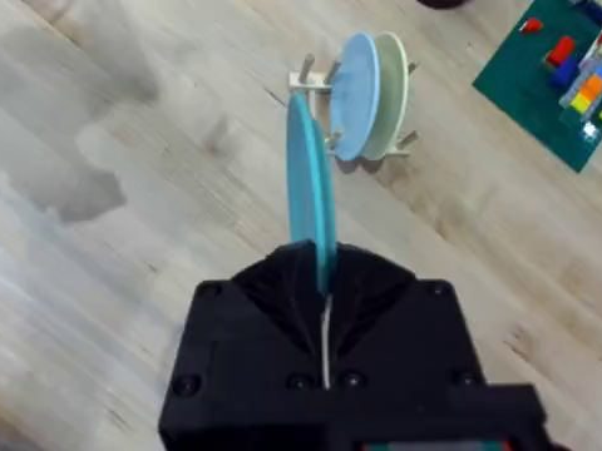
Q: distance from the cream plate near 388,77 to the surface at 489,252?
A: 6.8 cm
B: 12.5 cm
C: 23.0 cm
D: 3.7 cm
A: C
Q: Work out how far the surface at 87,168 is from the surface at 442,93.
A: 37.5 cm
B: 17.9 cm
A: A
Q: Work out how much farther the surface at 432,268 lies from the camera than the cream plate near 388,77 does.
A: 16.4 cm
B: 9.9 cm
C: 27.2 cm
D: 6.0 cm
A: B
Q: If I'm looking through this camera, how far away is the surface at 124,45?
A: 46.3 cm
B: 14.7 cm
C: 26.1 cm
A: A
